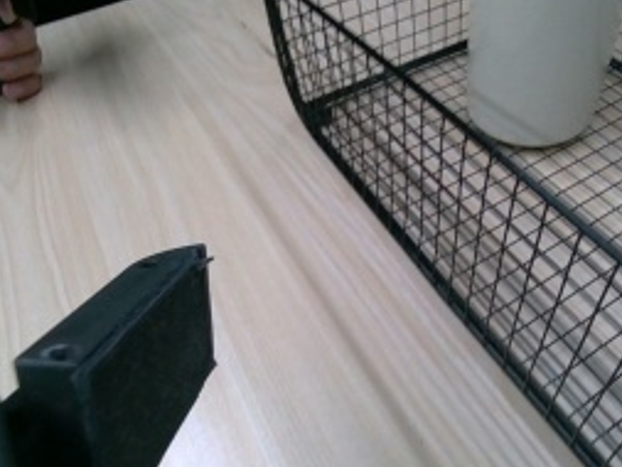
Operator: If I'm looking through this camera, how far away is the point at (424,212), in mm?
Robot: 285 millimeters
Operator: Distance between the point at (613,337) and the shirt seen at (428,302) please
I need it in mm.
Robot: I can't see the shirt here.
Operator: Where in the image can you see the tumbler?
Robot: (542,35)
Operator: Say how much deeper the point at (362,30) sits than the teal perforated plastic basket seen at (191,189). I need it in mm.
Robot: I can't find the teal perforated plastic basket in this picture.
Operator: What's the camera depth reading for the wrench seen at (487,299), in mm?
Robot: I don't see any wrench in this image.
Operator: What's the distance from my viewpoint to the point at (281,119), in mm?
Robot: 363 millimeters
